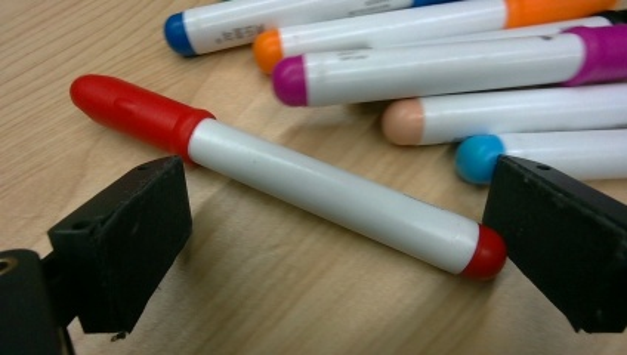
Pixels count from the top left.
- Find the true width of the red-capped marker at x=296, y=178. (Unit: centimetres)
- Approximately 1.3 cm
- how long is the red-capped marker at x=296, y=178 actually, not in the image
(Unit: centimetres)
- Approximately 12.6 cm
